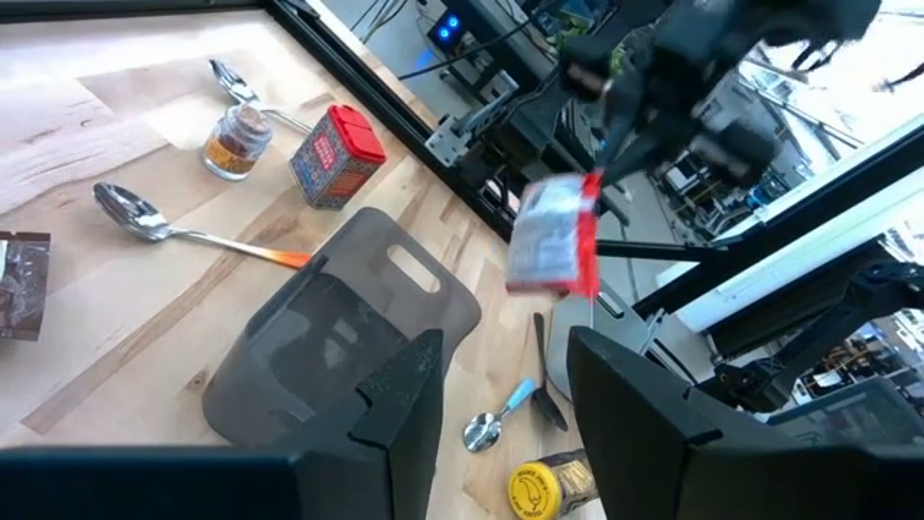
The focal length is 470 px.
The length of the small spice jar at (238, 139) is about 66 millimeters.
